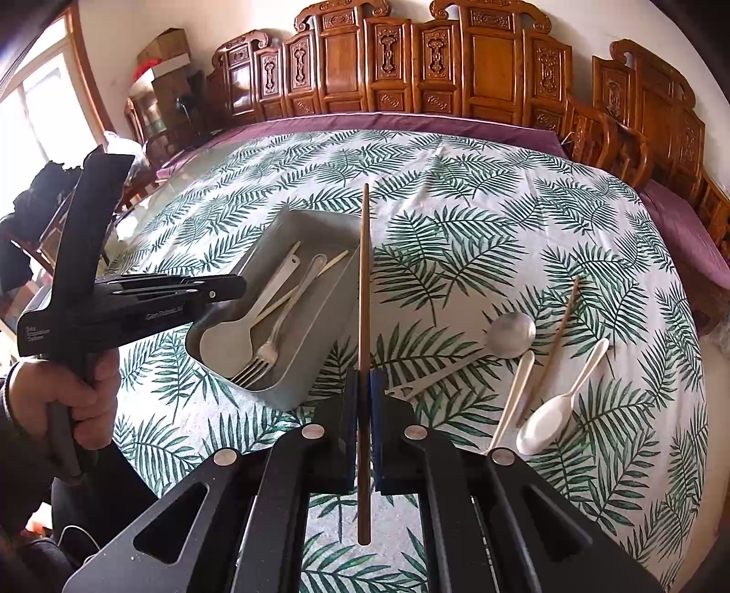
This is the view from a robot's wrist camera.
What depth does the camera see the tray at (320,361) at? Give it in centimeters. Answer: The tray at (320,361) sits about 24.7 cm away.
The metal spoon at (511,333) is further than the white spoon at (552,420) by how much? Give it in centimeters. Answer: The metal spoon at (511,333) sits 5.3 cm further back.
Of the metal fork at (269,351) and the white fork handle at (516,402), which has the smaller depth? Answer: The white fork handle.
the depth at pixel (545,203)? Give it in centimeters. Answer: The camera is 36.5 cm from pixel (545,203).
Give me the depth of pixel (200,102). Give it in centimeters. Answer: 126.6 cm or so.
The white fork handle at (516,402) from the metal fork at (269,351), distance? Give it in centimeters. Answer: It's about 23.6 cm.
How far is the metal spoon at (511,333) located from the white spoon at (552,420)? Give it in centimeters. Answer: Estimated: 8.8 cm.
